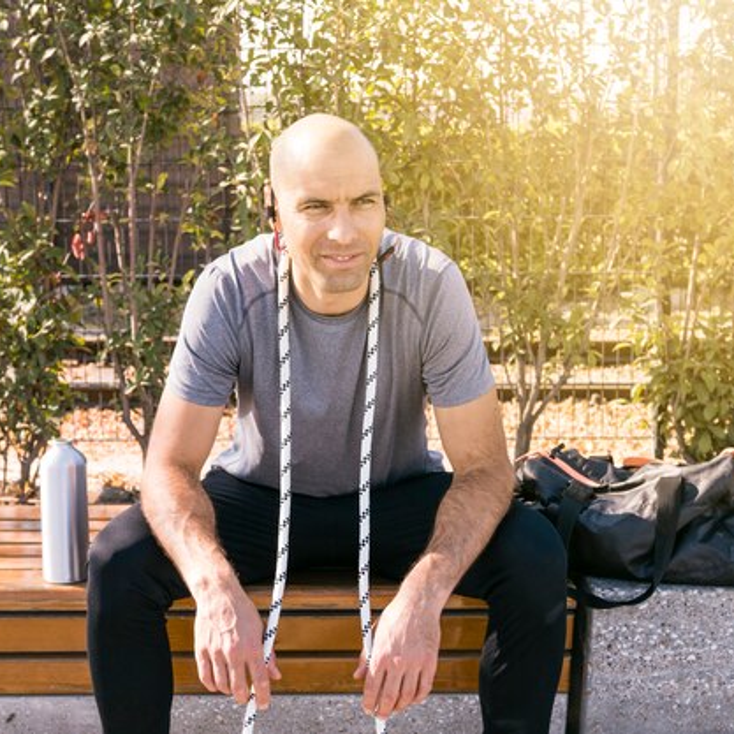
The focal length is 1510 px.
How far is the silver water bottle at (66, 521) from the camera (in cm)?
334.6
